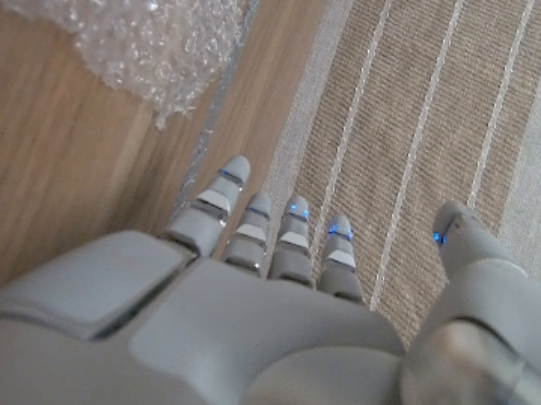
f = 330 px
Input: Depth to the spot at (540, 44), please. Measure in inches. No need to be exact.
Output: about 18 in
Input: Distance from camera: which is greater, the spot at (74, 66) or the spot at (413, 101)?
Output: the spot at (413, 101)
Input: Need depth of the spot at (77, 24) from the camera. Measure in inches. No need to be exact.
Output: about 5 in
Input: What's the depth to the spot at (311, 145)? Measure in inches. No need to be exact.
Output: about 20 in
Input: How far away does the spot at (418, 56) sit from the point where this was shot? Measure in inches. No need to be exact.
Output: about 19 in
